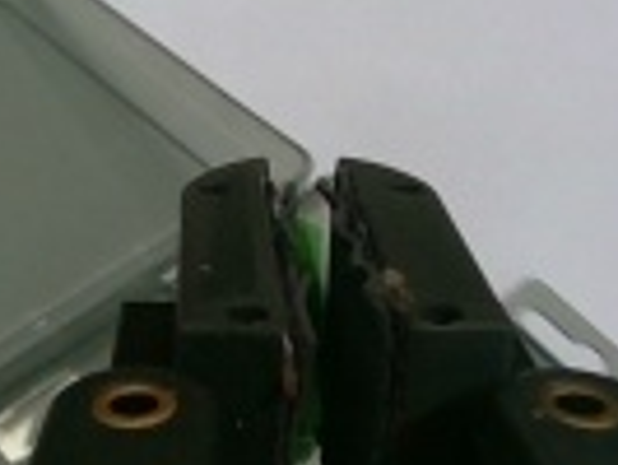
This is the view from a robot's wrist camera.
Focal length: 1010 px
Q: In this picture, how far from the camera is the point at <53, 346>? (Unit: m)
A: 0.197m, roughly.
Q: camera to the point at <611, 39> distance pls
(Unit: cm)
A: That's 33.2cm.
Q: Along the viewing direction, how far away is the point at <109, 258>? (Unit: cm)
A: Close to 24.0cm.
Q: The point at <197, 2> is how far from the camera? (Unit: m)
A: Depth: 0.309m.
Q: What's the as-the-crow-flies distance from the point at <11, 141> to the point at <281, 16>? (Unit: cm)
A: Somewhere around 9.9cm.
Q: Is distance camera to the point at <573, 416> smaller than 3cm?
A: no
